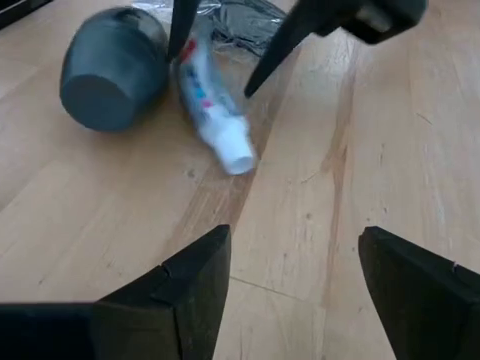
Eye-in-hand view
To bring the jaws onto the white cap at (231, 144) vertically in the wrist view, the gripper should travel 1.7 cm up.
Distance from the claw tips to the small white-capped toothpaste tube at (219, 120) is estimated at 7.9 cm.
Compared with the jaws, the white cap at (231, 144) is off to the left.
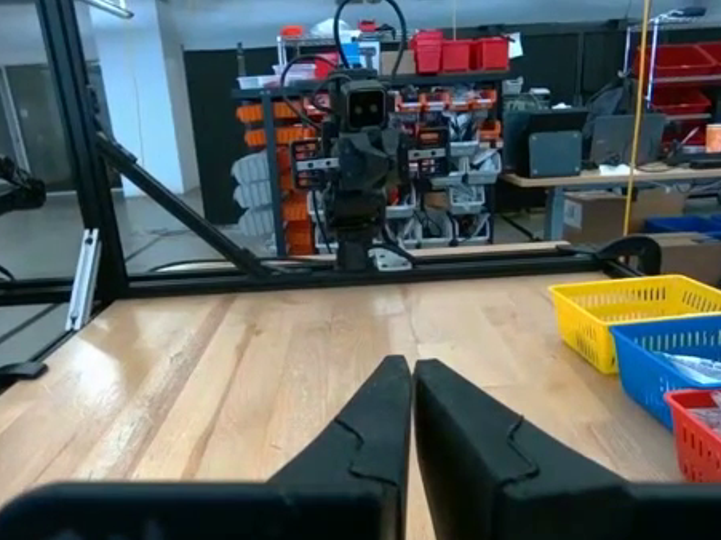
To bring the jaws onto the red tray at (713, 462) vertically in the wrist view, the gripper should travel 14.7 cm down.
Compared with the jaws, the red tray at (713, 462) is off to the right.
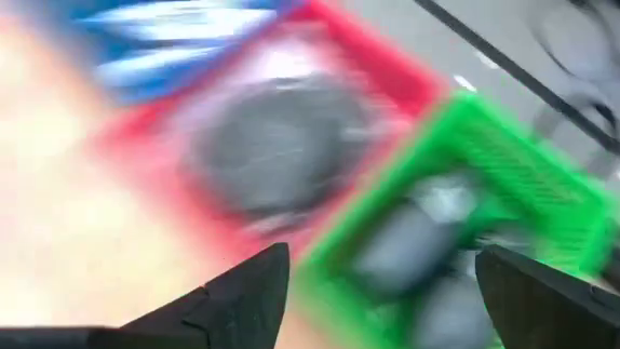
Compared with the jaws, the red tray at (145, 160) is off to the left.
